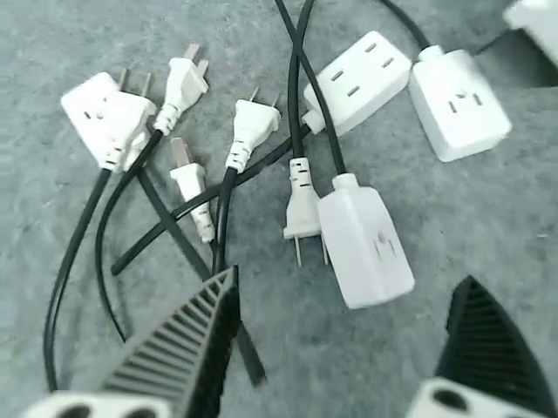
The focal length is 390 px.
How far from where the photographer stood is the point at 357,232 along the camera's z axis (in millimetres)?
167

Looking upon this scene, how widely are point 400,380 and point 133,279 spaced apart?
13.8 centimetres

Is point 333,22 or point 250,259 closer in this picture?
point 250,259

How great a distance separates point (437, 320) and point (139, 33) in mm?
235

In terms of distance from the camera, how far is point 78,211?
0.714 feet

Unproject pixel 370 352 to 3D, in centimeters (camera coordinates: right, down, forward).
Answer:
(4.2, 6.5, 18.0)

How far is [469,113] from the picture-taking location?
0.182 metres

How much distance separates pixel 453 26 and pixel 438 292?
0.145 meters

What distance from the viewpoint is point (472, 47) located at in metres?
0.212

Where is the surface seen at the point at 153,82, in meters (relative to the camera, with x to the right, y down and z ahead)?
(-0.074, -0.076, 0.234)

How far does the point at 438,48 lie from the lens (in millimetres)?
199

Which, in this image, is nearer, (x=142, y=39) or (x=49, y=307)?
(x=49, y=307)

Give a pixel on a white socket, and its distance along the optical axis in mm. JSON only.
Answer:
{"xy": [366, 245], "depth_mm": 167}

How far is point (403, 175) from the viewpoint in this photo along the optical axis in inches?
7.83

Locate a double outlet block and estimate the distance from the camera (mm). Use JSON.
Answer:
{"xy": [357, 83], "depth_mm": 194}

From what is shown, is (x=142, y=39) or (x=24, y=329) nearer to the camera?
(x=24, y=329)

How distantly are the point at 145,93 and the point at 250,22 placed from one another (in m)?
0.076

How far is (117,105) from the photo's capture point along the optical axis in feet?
0.667

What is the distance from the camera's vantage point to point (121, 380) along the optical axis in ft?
0.261
